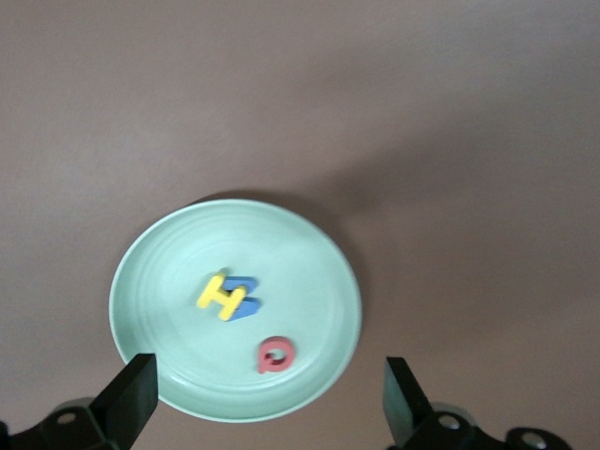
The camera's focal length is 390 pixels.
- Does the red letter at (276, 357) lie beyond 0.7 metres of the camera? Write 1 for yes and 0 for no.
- 0
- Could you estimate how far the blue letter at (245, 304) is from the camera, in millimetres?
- 322 millimetres.
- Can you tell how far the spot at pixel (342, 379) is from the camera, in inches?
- 14.2 inches.
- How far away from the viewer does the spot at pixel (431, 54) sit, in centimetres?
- 28.9 centimetres.
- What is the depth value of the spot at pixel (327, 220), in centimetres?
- 31.8 centimetres.
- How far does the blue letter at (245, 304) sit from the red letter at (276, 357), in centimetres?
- 5.9 centimetres.
